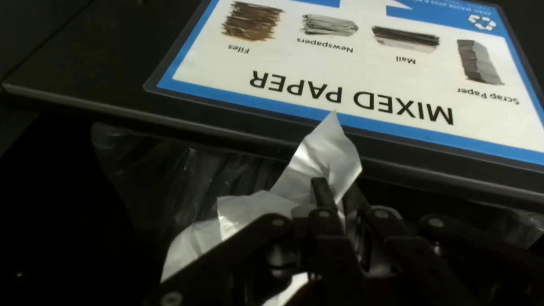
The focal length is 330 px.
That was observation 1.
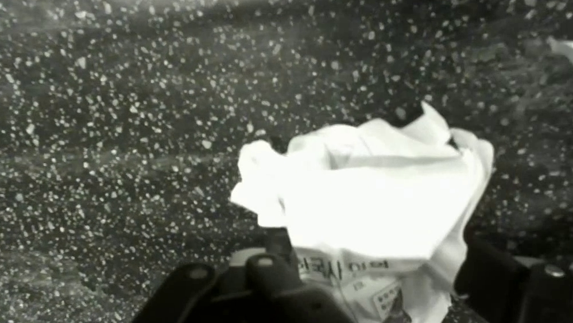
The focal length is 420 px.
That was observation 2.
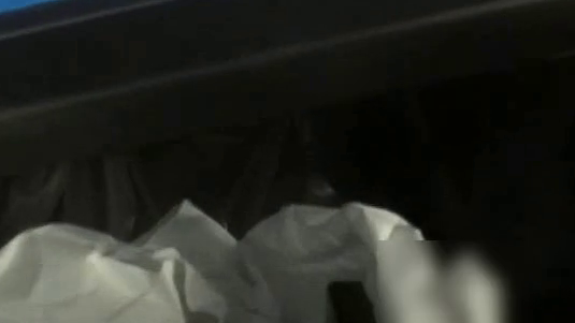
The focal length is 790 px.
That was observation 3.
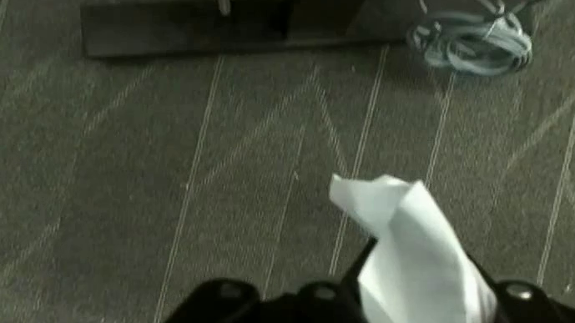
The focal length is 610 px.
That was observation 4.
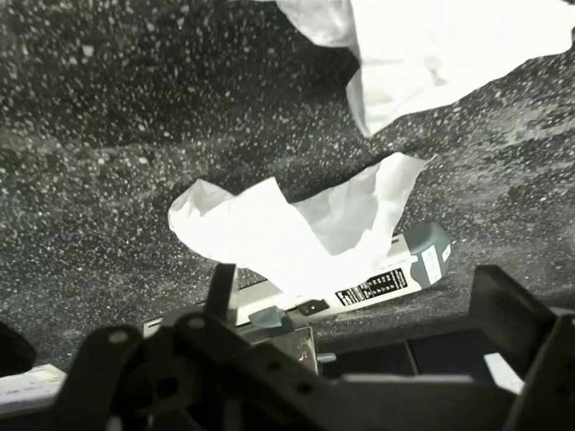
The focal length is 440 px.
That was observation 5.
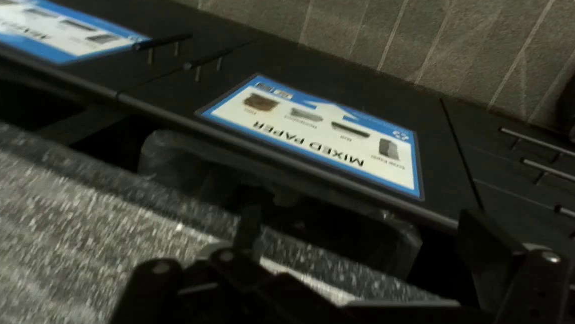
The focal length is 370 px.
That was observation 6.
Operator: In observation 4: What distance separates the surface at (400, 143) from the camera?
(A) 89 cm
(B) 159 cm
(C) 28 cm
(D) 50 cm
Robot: A
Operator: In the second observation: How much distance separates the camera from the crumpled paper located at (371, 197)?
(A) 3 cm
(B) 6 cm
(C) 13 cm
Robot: C
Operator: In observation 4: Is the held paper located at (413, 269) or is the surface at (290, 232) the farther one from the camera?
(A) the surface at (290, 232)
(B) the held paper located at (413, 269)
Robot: A
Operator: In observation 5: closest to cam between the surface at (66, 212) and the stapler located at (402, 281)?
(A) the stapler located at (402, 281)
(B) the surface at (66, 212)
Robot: B
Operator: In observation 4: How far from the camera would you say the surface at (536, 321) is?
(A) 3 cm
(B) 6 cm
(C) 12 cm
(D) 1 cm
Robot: C
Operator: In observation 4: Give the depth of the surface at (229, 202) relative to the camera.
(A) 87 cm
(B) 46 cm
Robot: A
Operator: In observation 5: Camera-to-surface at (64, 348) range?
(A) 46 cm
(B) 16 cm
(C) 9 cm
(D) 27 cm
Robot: A
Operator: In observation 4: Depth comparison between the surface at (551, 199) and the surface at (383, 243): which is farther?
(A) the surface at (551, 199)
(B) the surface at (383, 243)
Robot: A
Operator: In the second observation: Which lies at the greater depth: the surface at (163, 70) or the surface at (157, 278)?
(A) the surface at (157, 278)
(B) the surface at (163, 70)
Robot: A
